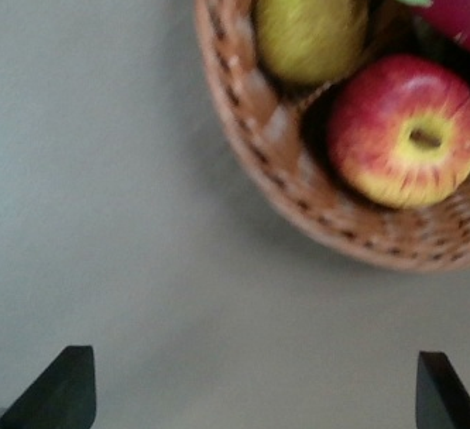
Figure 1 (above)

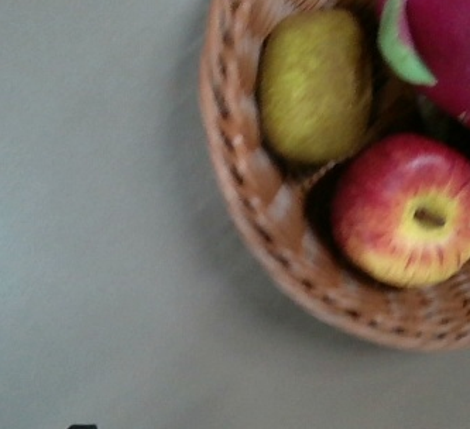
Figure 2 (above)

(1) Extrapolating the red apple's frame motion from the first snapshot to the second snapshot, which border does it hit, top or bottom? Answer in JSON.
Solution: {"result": "bottom"}
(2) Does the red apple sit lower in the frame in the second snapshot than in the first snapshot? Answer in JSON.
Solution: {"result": "yes"}
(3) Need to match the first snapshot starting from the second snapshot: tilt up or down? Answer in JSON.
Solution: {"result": "down"}
